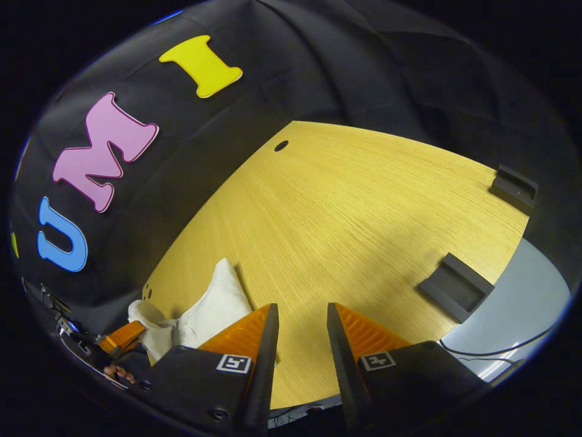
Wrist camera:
What's the camera's distance to the spot at (302,146) (millimeters)? Answer: 513 millimetres
How far does the spot at (133,202) lie from the point of view of this shot (millimeters)? Answer: 517 millimetres
Which of these is closer to the viewer: the spot at (350,237) or the spot at (190,149)? Answer: The spot at (350,237)
